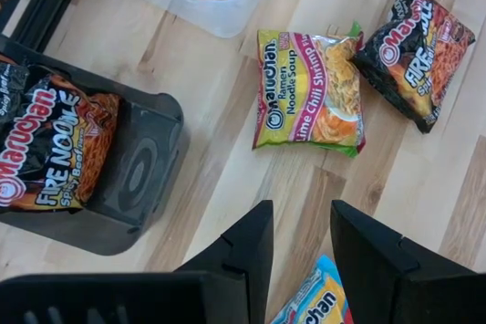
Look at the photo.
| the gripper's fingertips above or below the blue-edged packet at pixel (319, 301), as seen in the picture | above |
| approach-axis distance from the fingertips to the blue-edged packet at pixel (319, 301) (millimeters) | 127 |
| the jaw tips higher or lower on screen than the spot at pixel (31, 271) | higher |
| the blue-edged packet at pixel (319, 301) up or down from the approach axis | down |
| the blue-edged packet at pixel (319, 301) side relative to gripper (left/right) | right |
